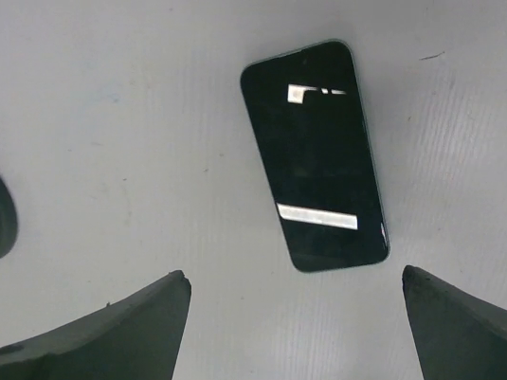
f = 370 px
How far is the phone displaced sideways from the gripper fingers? right by 1.2 cm
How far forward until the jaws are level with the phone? 10.3 cm
